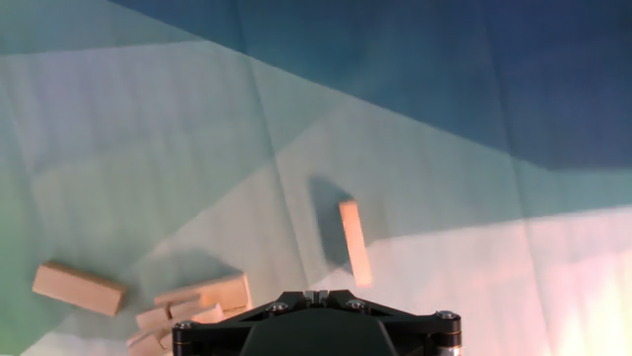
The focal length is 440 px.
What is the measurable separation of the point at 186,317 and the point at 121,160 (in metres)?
0.149

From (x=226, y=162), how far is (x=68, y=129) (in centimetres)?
14.0

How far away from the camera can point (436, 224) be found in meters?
0.410

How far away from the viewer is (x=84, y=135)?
39.4 centimetres

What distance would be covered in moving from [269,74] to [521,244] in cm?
27.8

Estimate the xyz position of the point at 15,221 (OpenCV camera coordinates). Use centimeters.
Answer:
(-27.3, 3.3, 39.9)

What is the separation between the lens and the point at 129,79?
1.279ft

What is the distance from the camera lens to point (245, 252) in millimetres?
408

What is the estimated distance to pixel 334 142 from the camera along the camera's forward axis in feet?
1.312

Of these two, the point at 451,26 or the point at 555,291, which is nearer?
the point at 451,26

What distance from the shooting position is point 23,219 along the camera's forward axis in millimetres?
400

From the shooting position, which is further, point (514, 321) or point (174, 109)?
point (514, 321)

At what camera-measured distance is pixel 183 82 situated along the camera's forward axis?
391mm

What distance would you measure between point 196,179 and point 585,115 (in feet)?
1.162

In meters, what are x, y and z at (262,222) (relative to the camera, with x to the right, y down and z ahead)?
(-0.053, 0.035, 0.406)

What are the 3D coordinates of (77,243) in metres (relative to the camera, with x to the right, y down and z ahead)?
(-0.218, 0.053, 0.403)

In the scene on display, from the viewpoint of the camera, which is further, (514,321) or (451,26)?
(514,321)

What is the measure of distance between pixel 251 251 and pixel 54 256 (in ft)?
0.579

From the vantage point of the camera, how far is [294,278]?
412 mm

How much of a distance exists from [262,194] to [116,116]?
14.4cm

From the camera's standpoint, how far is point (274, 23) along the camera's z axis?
0.388m
